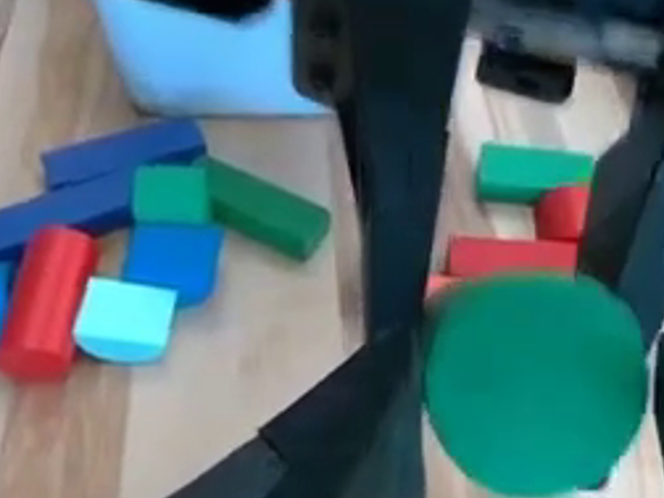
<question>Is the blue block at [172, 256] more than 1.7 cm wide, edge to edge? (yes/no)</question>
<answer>Yes.</answer>
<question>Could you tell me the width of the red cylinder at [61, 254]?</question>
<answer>2.7 cm.</answer>
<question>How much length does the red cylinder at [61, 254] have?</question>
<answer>6.6 cm.</answer>
